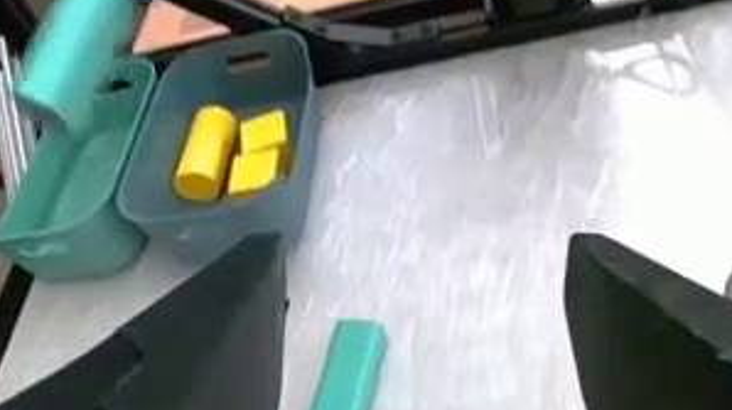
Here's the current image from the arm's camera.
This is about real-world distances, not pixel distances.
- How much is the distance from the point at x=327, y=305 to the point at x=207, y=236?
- 0.079 metres.
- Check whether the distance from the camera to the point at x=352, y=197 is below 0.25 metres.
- No.
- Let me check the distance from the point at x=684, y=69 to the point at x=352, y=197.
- 0.219 metres.
